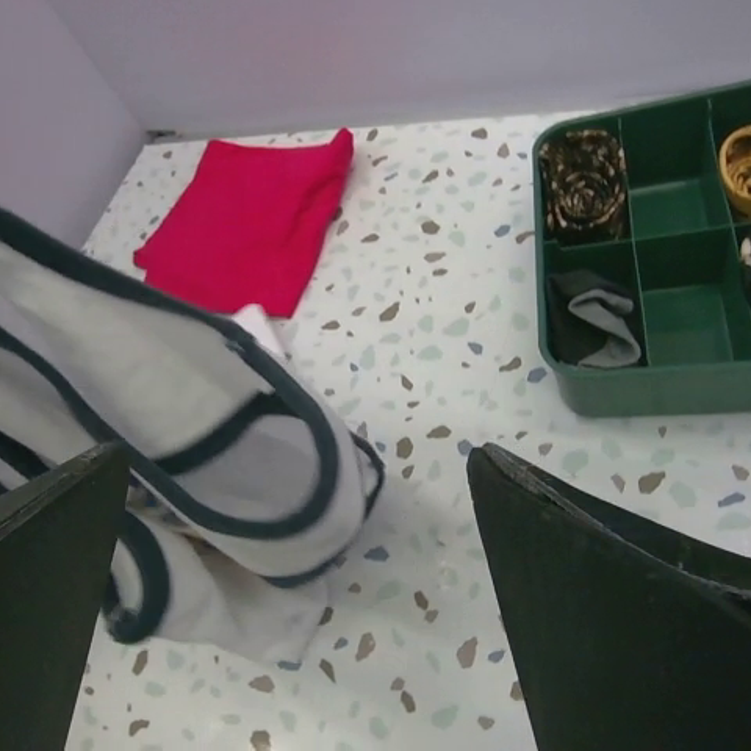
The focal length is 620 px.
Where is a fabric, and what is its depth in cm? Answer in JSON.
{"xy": [592, 312], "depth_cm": 42.2}
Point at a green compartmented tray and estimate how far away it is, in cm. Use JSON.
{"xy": [703, 366], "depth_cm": 36.0}
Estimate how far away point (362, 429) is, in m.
0.531
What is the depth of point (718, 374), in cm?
36.4
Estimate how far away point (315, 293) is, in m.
0.628
